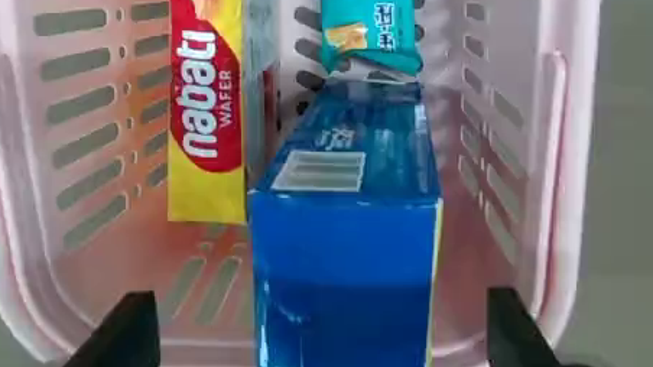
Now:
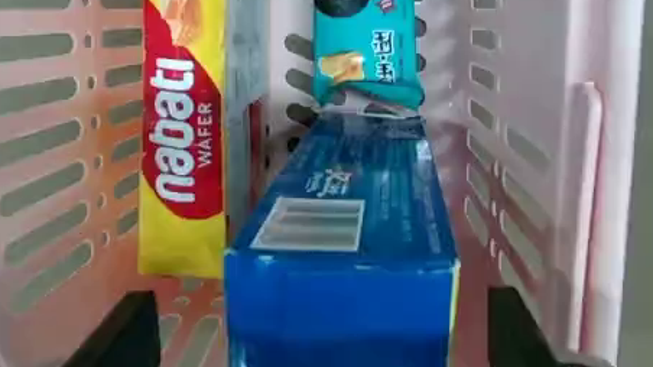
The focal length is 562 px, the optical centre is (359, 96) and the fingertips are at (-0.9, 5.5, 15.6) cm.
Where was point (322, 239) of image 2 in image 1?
[330, 182]
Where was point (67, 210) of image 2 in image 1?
[105, 165]
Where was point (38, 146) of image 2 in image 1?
[81, 108]
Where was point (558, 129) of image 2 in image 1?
[532, 92]
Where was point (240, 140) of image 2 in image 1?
[256, 103]
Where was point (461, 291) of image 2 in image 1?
[444, 226]
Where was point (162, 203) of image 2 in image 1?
[188, 158]
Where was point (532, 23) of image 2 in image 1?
[513, 0]
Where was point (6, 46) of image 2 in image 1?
[53, 21]
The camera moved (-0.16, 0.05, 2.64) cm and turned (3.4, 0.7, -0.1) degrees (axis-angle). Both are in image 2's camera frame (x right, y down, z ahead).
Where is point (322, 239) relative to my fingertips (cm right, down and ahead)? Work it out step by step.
In image 1: (330, 182)
Lens distortion: small
Corrected for the turn = (330, 182) rotated by (-3.4, -0.7, 0.1) degrees = (323, 217)
Parallax in y = 217 - 239 = -22 px
Pixels from centre = 217 - 96 = 121 px
Depth = (focal length * move down - pixels from centre * move ahead) / parallax = (562 * 0.05 - 121 * 2.64) / (-22) = (28.1 - 319.44) / (-22) = -291.34 / (-22) = 13.2 cm
Right of the camera = (x - centre x) * depth / focal length = (322 - 359) * 13.2 / 562 = -0.9 cm
Down from the camera = (y - centre y) * depth / focal length = (239 - 96) * 13.2 / 562 = 3.4 cm
Offset = (right, down, depth) - fingertips = (-0.9, 3.4, 13.2) - (-0.9, 5.5, 15.6) = (0.0, -2.1, -2.4) cm
Between the fingers? no
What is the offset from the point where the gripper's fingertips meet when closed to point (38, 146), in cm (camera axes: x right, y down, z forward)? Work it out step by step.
In image 1: (81, 108)
Lens distortion: small
Corrected for the turn = (81, 108) rotated by (-3.4, -0.7, 0.1) degrees = (71, 141)
Parallax in x = 71 - 38 = 33 px
Pixels from centre = 71 - 359 = -288 px
Depth = (focal length * move right - pixels from centre * move ahead) / parallax = (562 * (-0.16) - (-288) * 2.64) / 33 = (-89.92 - (-760.32)) / 33 = 670.4 / 33 = 20.3 cm
Right of the camera = (x - centre x) * depth / focal length = (38 - 359) * 20.3 / 562 = -11.6 cm
Down from the camera = (y - centre y) * depth / focal length = (146 - 96) * 20.3 / 562 = 1.8 cm
Offset = (right, down, depth) - fingertips = (-11.6, 1.8, 20.3) - (-0.9, 5.5, 15.6) = (-10.7, -3.7, 4.7) cm
Between the fingers? no
